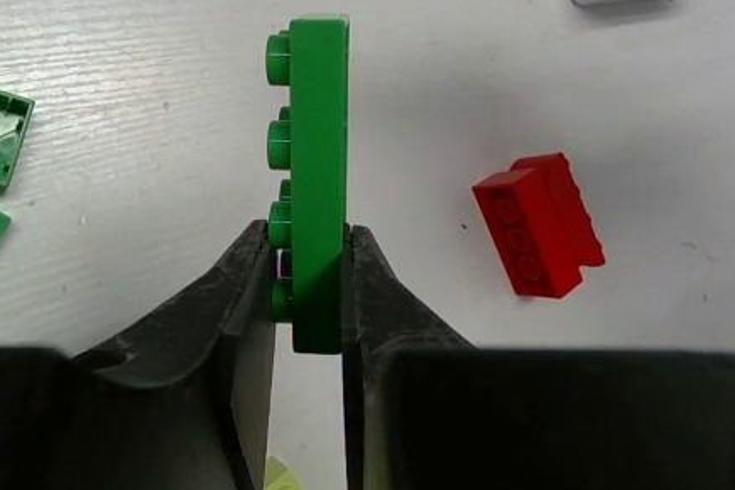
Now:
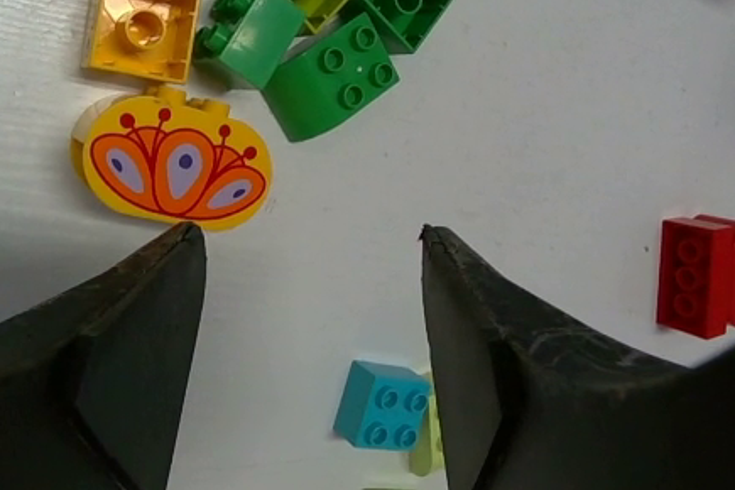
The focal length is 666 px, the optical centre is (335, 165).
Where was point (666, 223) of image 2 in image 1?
[476, 190]
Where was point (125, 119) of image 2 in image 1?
out of view
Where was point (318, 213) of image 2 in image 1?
hidden
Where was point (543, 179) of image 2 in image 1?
hidden
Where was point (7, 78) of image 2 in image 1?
out of view
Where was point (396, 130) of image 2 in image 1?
[64, 259]
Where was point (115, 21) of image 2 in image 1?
out of view
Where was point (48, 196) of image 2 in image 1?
out of view
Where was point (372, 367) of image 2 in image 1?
out of view
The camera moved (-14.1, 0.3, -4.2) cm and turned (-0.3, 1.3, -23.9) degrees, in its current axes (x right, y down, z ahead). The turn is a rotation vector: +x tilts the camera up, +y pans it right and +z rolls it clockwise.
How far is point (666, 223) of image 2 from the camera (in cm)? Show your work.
Match in image 1: (476, 190)
Lens distortion: small
Without the rotation = (476, 190) rotated by (0.3, -1.3, 23.9) degrees = (439, 238)
Disparity in x = 439 − 666 = -227 px
Pixels from centre = 439 − 335 = 104 px
Depth = (focal length × move right − pixels from centre × move ahead) ÷ disparity = (666 × (-14.1) − 104 × (-4.2)) ÷ (-227) = (-9390.6 − (-436.8)) ÷ (-227) = -8953.8 ÷ (-227) = 39.4 cm
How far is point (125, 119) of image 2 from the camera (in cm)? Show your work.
Match in image 1: out of view, so can't triangulate
Depth by eye ≈ 20.6 cm
